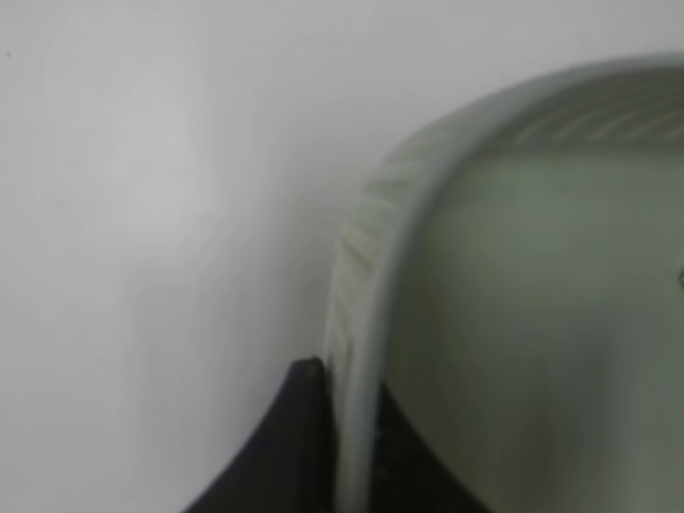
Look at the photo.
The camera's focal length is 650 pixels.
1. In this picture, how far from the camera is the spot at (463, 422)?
7.5 inches
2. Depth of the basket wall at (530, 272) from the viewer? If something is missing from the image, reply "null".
7.5 inches
